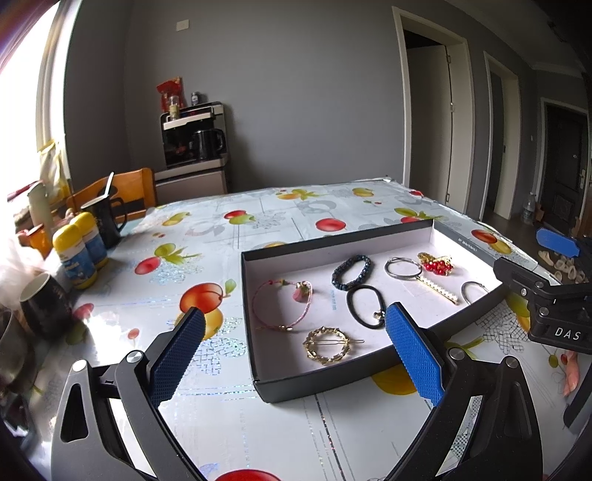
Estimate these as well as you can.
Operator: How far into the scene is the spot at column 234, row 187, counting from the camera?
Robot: Estimated at 1.39 m.
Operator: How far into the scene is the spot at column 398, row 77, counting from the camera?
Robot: Estimated at 1.21 m.
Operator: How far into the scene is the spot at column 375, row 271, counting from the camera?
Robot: Estimated at 0.27 m.
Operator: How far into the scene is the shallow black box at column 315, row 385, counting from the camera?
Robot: Estimated at 0.13 m.
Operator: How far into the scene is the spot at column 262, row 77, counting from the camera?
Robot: Estimated at 1.10 m.
